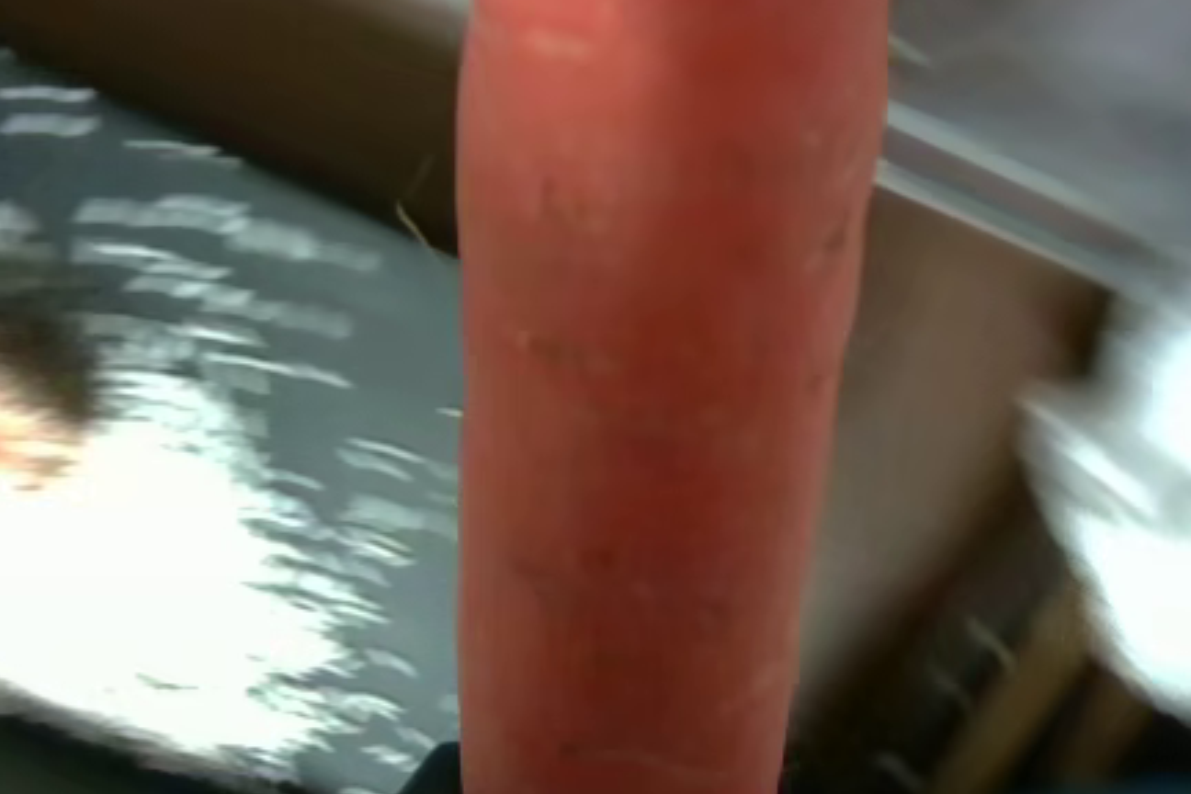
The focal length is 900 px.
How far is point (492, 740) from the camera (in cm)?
7.4
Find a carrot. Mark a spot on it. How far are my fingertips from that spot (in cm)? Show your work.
Where the fingertips would meet: at (622, 792), depth ≈ 9.5 cm
Carrot: at (674, 106), depth ≈ 5.6 cm
Ahead = object depth - fingertip depth = 5.6 - 9.5 = -3.9 cm
Right of the fingertips ≈ 0.4 cm
Down from the fingertips ≈ -5.7 cm
Straight-line distance = sqrt(ahead^2 + right^2 + down^2) = sqrt((-3.9)^2 + 0.4^2 + (-5.7)^2) = 6.9 cm
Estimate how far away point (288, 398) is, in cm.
19.0
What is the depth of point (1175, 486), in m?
0.173
